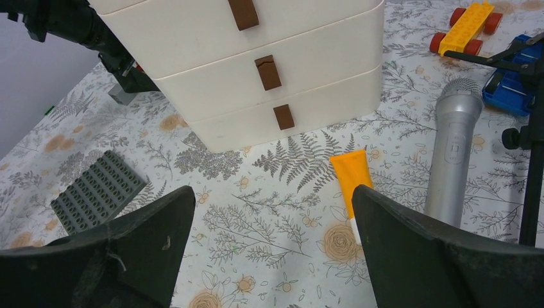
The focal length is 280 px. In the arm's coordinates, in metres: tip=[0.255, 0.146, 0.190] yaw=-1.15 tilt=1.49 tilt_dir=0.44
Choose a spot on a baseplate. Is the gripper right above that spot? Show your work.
Baseplate: pixel (91, 201)
Where the gripper would land: (324, 271)
Gap right in the picture ≈ -0.355 m
Gap up in the picture ≈ 0.123 m
Picture right, in the arm's axes = (cos(yaw), sin(yaw)) = (cos(-1.15), sin(-1.15)) = (0.408, -0.913)
Picture up, in the arm's axes = (-sin(yaw), cos(yaw)) = (0.913, 0.408)
Move = gap right × picture right + gap up × picture up = -0.355 × (0.408, -0.913) + 0.123 × (0.913, 0.408) = (-0.033, 0.374) m
Goal = tip + move = (0.255, 0.146) + (-0.033, 0.374) = (0.222, 0.520) m
Length of the move = √((-0.033)² + 0.374²) = 0.375 m
Lined up (within 0.02 m)? 0.375 ≥ 0.02, so no
